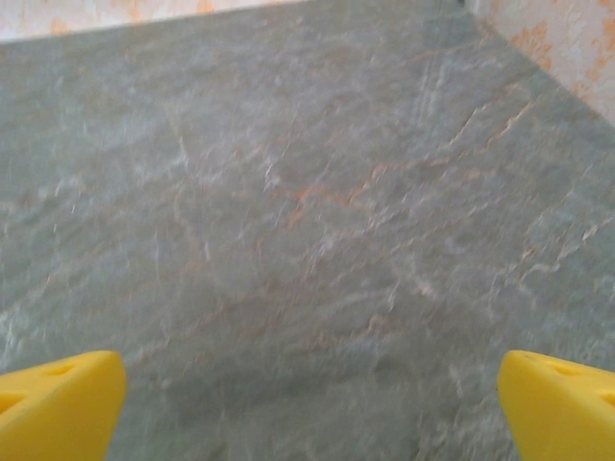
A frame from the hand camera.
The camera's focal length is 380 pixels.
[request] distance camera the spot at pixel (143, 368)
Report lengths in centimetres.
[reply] 15.3
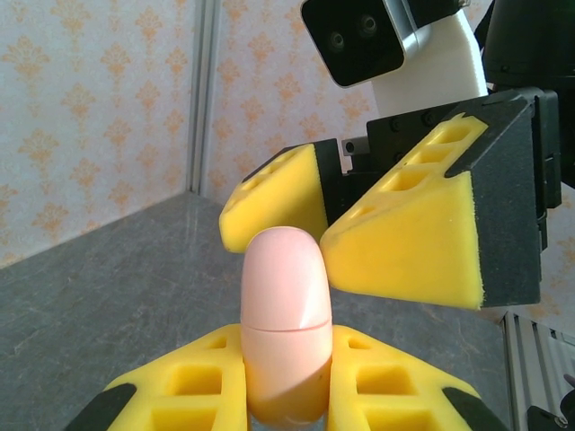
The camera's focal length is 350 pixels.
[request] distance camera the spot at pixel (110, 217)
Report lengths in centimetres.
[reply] 69.9
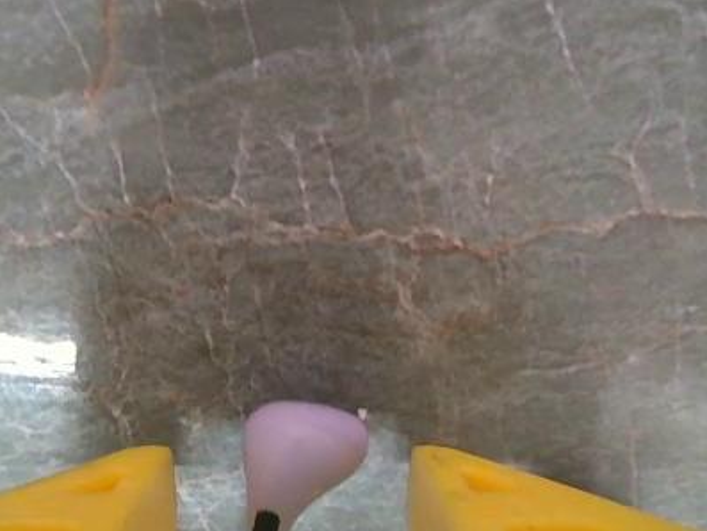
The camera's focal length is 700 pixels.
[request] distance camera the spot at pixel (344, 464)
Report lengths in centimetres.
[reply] 9.8
